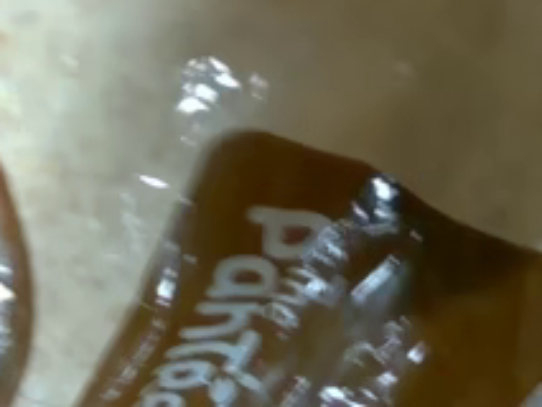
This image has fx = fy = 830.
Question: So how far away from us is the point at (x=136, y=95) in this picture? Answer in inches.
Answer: 4.4in

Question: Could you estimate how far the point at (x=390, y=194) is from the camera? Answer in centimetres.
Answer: 11.4cm

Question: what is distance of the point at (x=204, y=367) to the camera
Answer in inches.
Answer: 4.8in

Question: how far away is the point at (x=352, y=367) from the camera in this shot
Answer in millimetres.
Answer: 124mm

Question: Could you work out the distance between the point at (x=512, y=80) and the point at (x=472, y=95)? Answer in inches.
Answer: 0.2in

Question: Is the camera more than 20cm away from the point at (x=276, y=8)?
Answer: no

